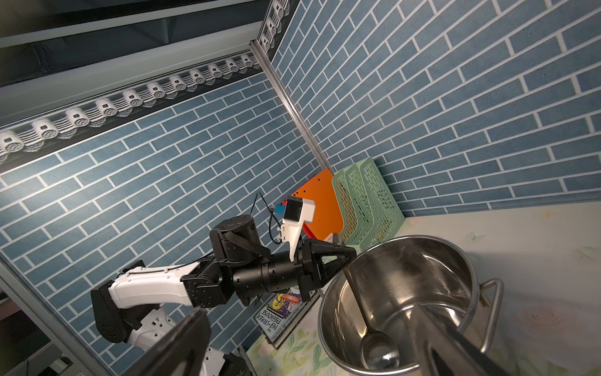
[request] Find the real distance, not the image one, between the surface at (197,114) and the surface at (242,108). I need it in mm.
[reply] About 174 millimetres.
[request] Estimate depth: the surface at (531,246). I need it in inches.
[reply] About 17.9 inches.
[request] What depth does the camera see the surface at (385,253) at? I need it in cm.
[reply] About 48.1 centimetres.
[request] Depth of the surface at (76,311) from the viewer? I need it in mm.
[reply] About 601 millimetres.
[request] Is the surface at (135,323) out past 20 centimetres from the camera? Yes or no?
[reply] Yes.
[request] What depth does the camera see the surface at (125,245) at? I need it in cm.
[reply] About 66.9 centimetres.
